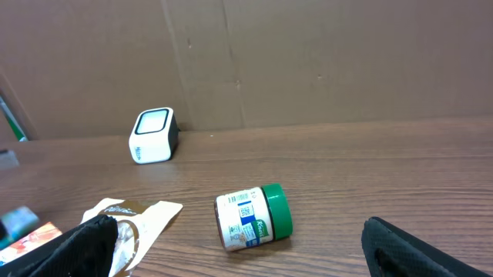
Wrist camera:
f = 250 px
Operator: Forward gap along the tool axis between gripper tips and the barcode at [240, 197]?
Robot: 170 millimeters
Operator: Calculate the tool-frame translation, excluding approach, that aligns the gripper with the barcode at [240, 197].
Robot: 5 millimeters left, then 118 millimeters down
